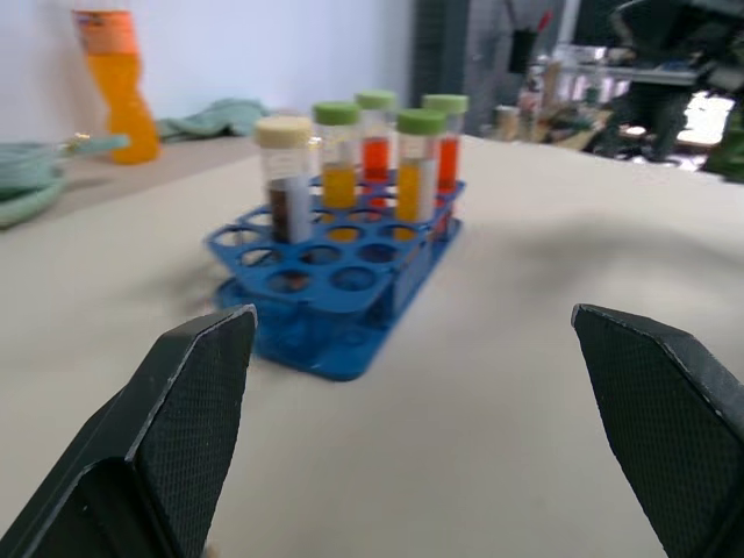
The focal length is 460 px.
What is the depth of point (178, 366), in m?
0.067
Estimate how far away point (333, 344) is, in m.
0.269
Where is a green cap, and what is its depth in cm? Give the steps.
Location: (414, 121)
Endpoints: (398, 119), (445, 124)
Size in pixels = sqrt((445 - 398)**2 + (124 - 119)**2) = 47 px
True size ~ 3.1 cm
Distance = focal length * true size / size in pixels = 460 * 3.1 / 47 = 30.3 cm
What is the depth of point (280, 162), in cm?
26.8
